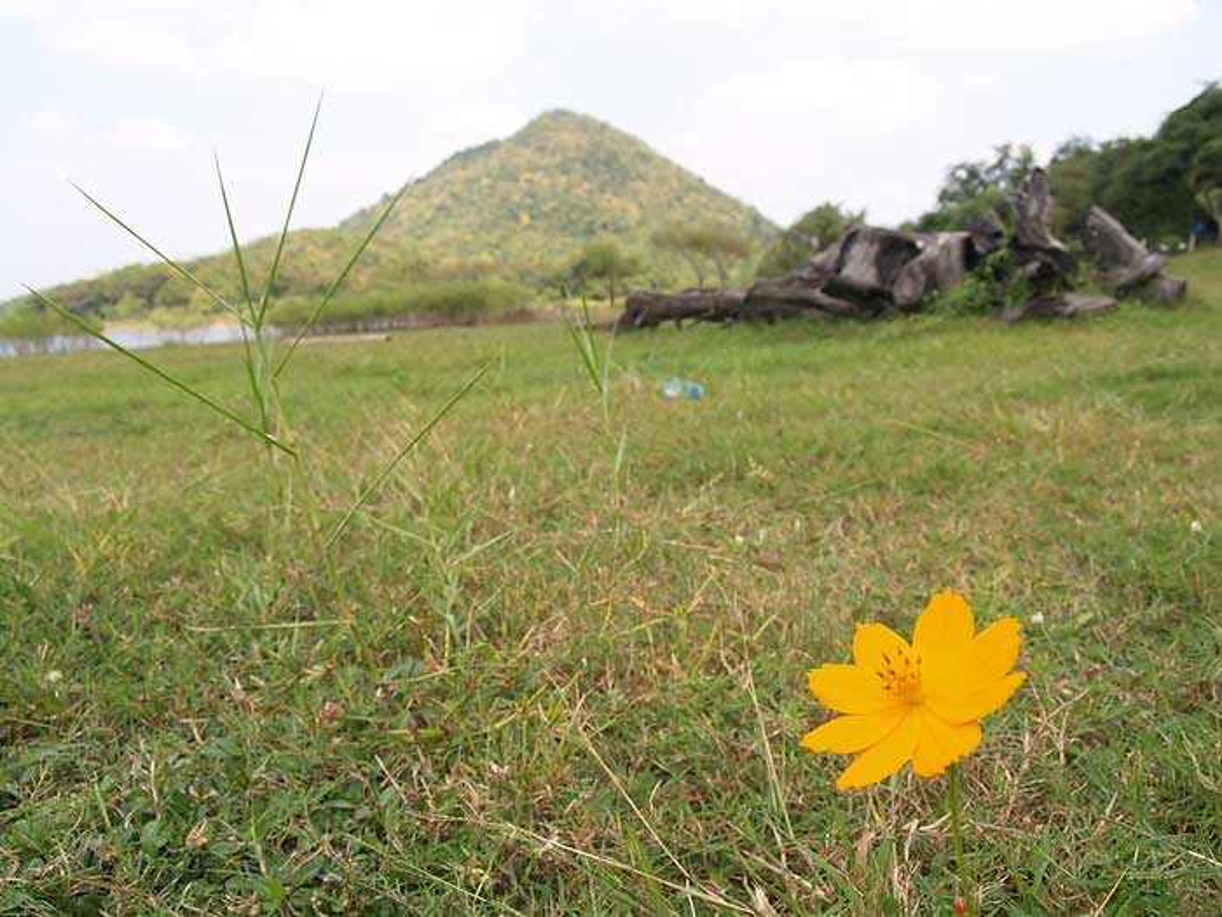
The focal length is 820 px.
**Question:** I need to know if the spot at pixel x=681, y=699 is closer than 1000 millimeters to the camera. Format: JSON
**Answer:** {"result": true}

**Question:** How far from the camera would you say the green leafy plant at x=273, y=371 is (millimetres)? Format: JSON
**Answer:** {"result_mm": 486}

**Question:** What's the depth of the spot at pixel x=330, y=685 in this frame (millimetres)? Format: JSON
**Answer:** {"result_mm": 535}

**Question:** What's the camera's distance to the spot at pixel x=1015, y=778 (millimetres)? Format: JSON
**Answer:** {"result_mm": 435}

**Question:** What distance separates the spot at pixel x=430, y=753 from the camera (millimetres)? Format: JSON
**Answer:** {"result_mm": 473}

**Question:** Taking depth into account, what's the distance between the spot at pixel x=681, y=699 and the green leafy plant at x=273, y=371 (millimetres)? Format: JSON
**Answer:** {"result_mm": 319}

